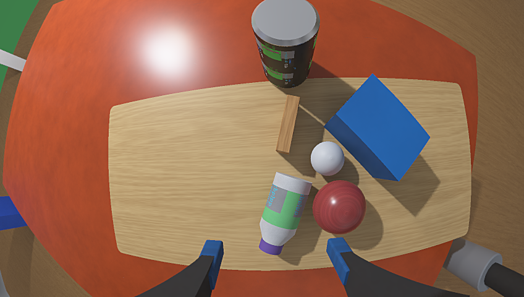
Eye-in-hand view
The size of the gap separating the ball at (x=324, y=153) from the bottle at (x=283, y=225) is 0.6 inches.
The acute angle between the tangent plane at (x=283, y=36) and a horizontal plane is 0°.
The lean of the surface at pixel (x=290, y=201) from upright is 82°.
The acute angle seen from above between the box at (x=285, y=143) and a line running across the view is 78°.
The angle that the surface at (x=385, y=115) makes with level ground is 0°.
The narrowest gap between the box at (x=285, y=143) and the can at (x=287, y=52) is 0.8 inches.
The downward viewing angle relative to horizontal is 82°.
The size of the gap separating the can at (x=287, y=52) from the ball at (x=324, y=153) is 3.4 inches.
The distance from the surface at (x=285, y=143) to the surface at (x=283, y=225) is 3.7 inches.
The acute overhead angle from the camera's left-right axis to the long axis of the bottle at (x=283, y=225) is 73°.
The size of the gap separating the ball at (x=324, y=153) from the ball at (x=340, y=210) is 0.3 inches.
